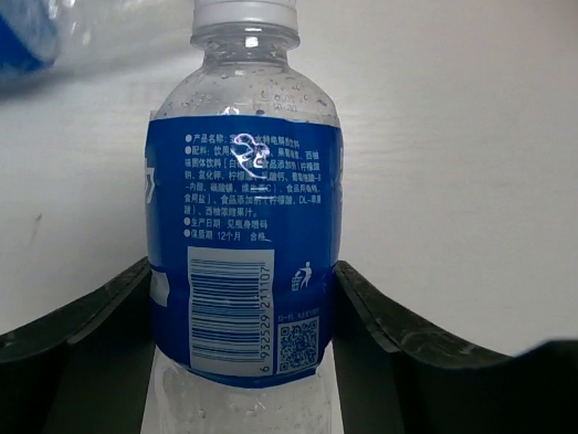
The camera sees the surface at (443, 297) at a depth of twenty-six centimetres.
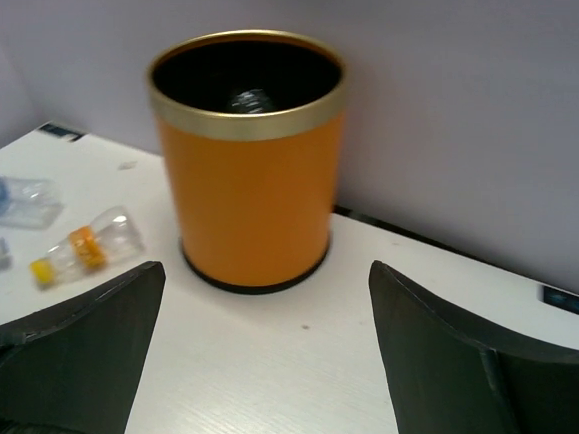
The camera sees the surface at (295, 282) at a depth of fifty-four centimetres.
